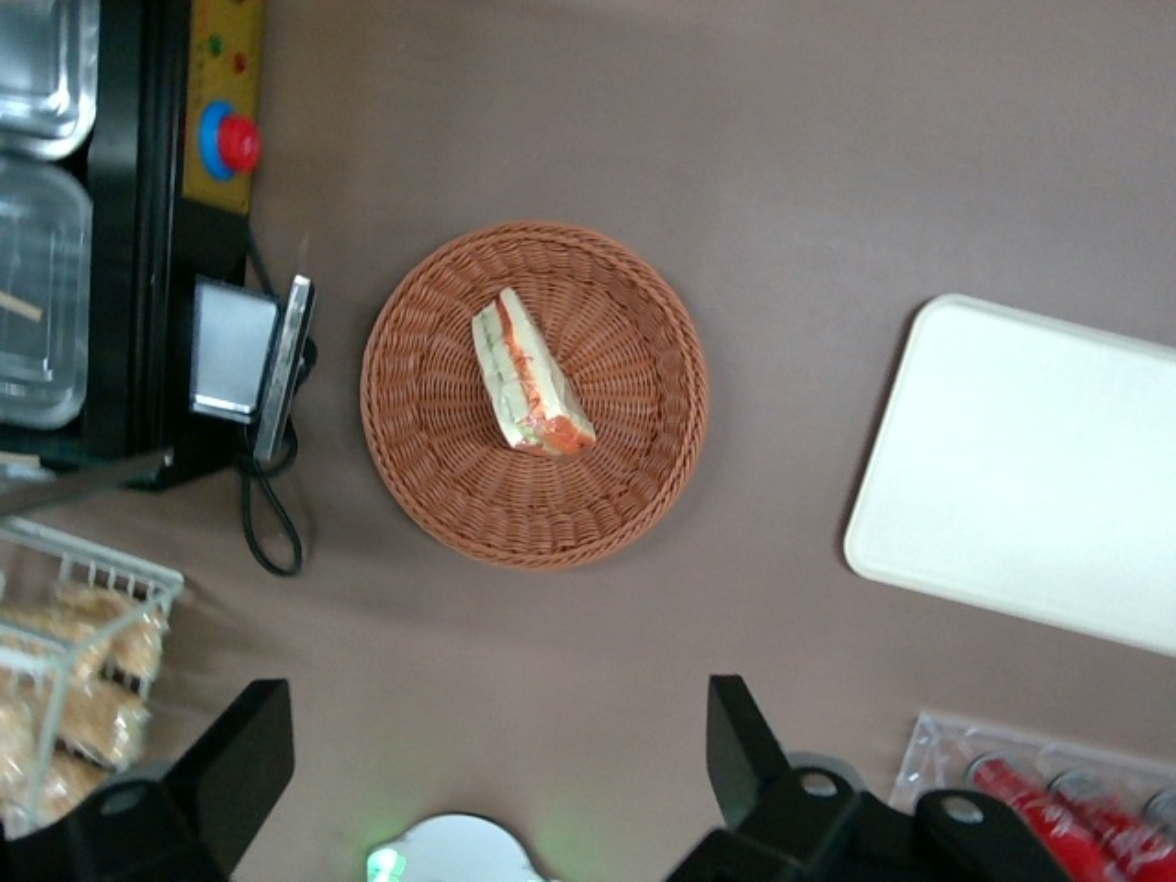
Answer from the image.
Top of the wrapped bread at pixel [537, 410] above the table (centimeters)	13
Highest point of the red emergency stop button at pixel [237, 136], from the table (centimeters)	8
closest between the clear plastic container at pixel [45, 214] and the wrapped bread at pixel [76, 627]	clear plastic container
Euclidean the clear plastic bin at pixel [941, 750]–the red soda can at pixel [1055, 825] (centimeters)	11
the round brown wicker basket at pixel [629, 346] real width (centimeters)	29
